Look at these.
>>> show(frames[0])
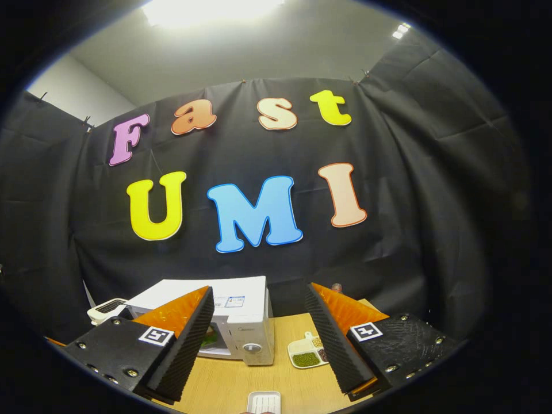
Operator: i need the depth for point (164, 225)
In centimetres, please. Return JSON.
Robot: {"answer_cm": 63.1}
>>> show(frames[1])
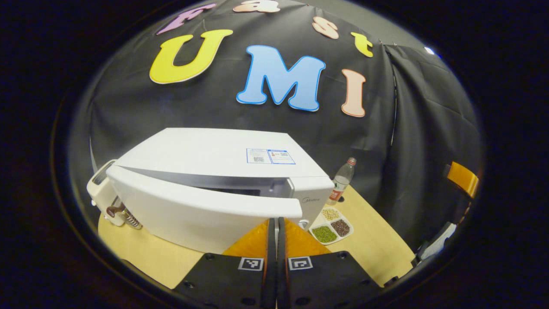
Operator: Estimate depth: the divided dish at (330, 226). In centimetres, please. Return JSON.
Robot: {"answer_cm": 39.1}
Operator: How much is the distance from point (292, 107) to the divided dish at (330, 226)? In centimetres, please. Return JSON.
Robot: {"answer_cm": 52.2}
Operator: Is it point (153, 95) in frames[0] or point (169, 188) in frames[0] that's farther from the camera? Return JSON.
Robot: {"answer": "point (153, 95) in frames[0]"}
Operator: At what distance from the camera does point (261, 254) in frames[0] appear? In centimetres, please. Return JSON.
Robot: {"answer_cm": 69.6}
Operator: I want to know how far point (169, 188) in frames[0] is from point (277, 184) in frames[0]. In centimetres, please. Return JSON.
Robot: {"answer_cm": 44.1}
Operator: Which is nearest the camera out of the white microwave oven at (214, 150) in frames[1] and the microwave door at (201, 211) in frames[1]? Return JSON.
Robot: {"answer": "microwave door"}
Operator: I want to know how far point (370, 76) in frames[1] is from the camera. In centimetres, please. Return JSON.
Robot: {"answer_cm": 54.0}
